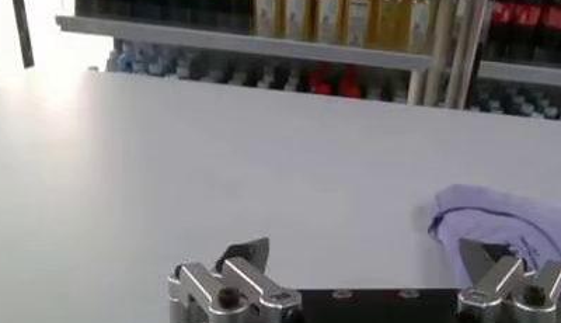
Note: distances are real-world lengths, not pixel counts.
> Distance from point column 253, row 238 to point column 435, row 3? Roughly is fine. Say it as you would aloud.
eighty-eight centimetres
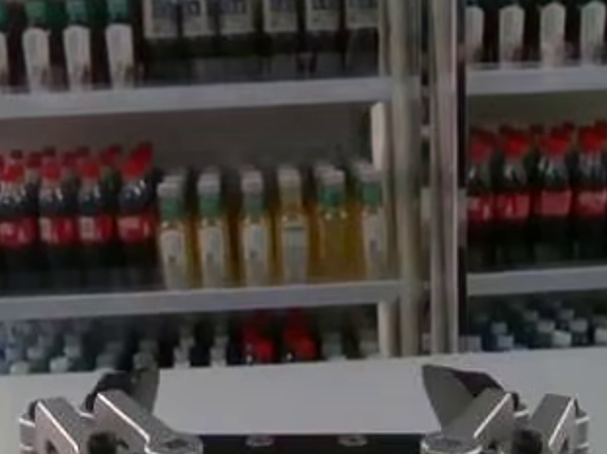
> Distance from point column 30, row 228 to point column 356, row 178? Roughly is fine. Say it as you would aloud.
fifty-nine centimetres
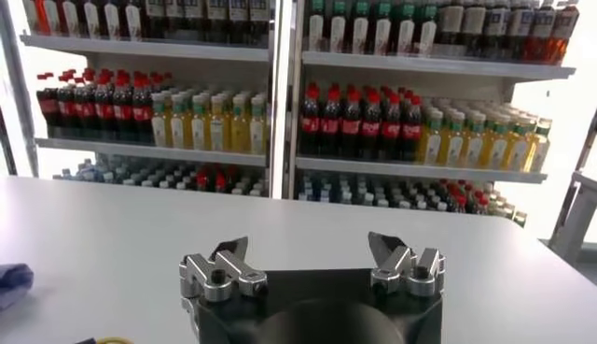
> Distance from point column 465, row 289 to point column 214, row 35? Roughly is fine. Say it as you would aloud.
one hundred four centimetres
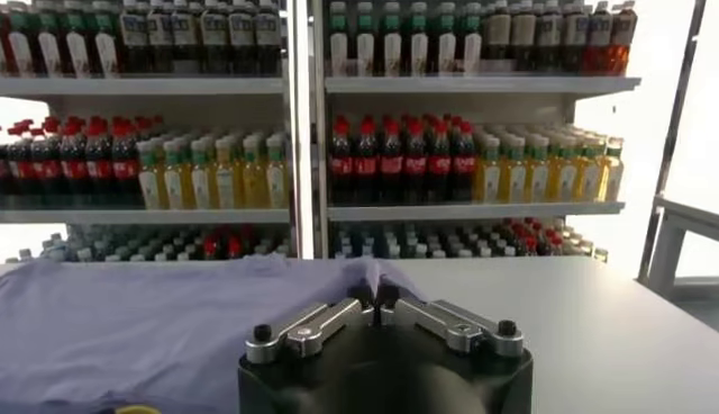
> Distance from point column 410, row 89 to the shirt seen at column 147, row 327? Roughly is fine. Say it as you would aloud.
eighty-four centimetres
